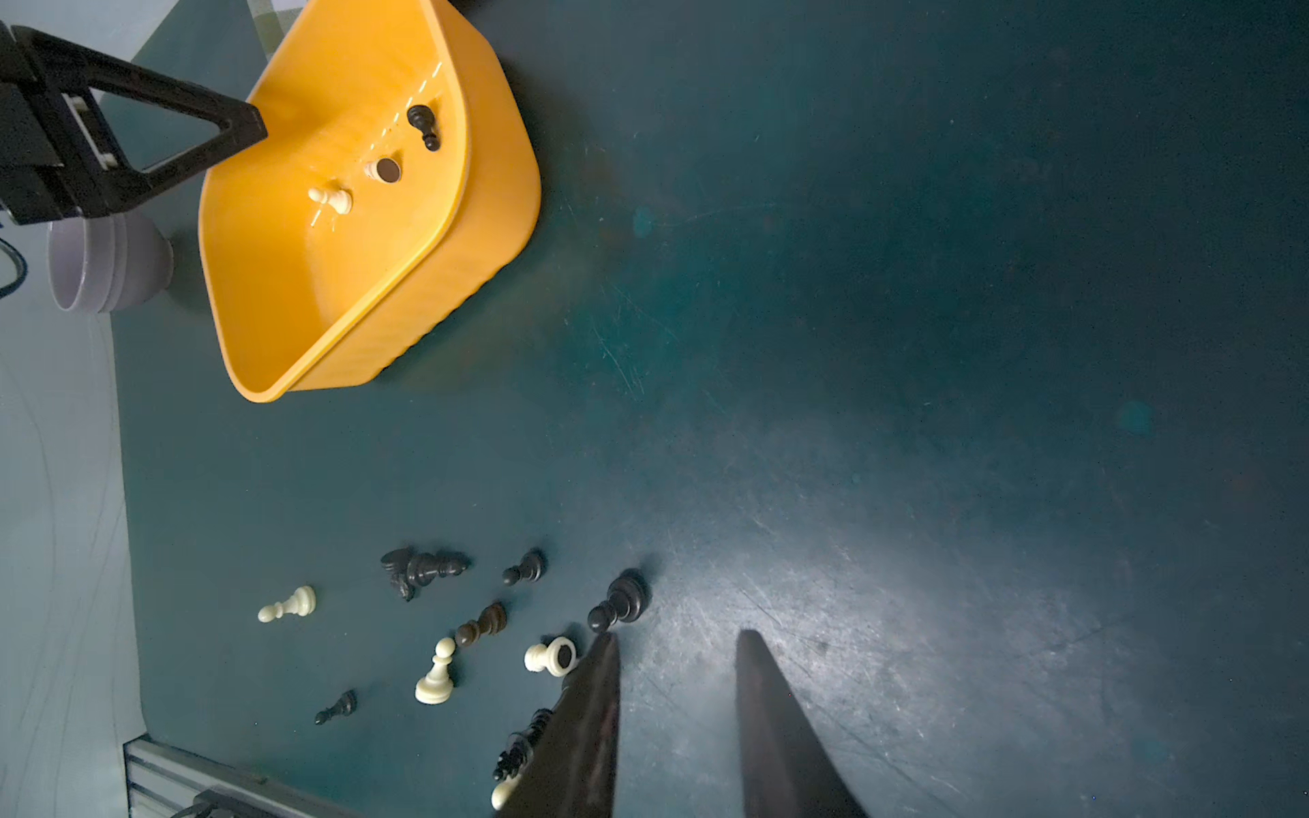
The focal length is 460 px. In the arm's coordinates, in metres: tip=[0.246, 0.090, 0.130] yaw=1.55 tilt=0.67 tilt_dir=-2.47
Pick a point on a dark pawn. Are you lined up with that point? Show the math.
Dark pawn: at (629, 598)
Going straight down, the gripper lands at: (790, 531)
Offset right in the image ≈ -0.079 m
Offset up in the image ≈ -0.040 m
Image right, in the arm's axes = (cos(yaw), sin(yaw)) = (cos(1.55), sin(1.55)) = (0.021, 1.000)
Image up, in the arm's axes = (-sin(yaw), cos(yaw)) = (-1.000, 0.021)
Move = offset right × image right + offset up × image up = -0.079 × (0.021, 1.000) + (-0.040) × (-1.000, 0.021) = (0.038, -0.080) m
New position = tip + move = (0.246, 0.090) + (0.038, -0.080) = (0.284, 0.010) m
Length of the move = √(0.038² + (-0.080)²) = 0.089 m
Lined up (within 0.02 m)? 0.089 ≥ 0.02, so no
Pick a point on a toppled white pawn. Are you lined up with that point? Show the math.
Toppled white pawn: at (302, 603)
Going straight down, the gripper lands at: (790, 531)
Offset right in the image ≈ -0.387 m
Offset up in the image ≈ -0.097 m
Image right, in the arm's axes = (cos(yaw), sin(yaw)) = (cos(1.55), sin(1.55)) = (0.021, 1.000)
Image up, in the arm's axes = (-sin(yaw), cos(yaw)) = (-1.000, 0.021)
Move = offset right × image right + offset up × image up = -0.387 × (0.021, 1.000) + (-0.097) × (-1.000, 0.021) = (0.089, -0.389) m
New position = tip + move = (0.246, 0.090) + (0.089, -0.389) = (0.335, -0.299) m
Length of the move = √(0.089² + (-0.389)²) = 0.399 m
Lined up (within 0.02 m)? 0.399 ≥ 0.02, so no
